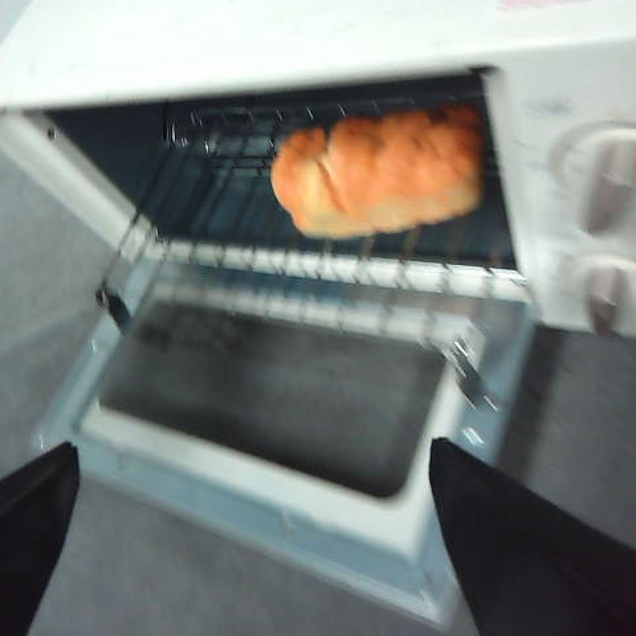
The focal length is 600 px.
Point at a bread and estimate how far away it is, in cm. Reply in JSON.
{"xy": [396, 171], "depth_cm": 28.1}
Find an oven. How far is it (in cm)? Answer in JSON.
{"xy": [264, 383], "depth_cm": 40.2}
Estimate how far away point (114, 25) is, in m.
0.30
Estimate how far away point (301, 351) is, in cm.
40.1
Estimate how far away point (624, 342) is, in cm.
31.4
